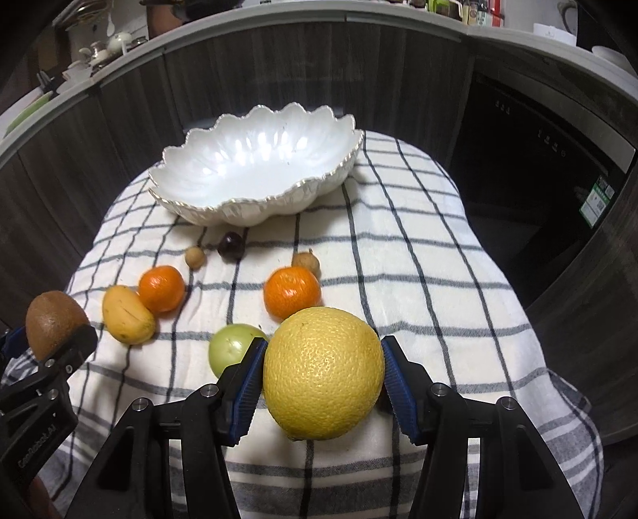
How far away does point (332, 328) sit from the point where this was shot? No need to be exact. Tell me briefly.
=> Its depth is about 4 inches.
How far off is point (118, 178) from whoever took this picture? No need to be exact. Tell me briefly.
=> 32 inches from the camera.
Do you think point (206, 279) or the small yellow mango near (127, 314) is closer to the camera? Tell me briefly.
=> Pretty sure it's the small yellow mango near (127, 314).
